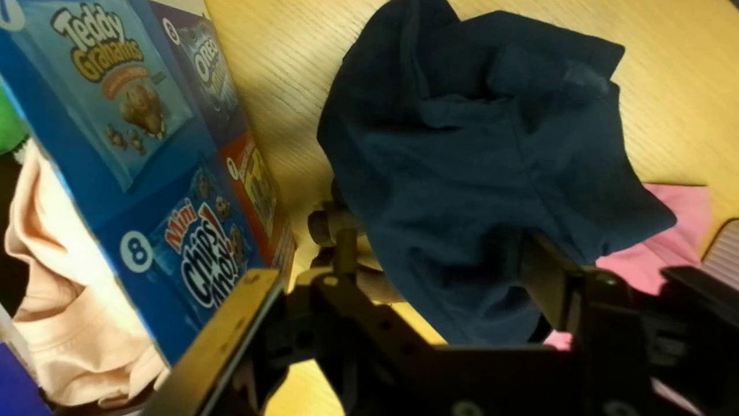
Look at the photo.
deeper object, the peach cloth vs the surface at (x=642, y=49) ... The surface at (x=642, y=49)
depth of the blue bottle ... Blue bottle not visible
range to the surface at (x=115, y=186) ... 139 mm
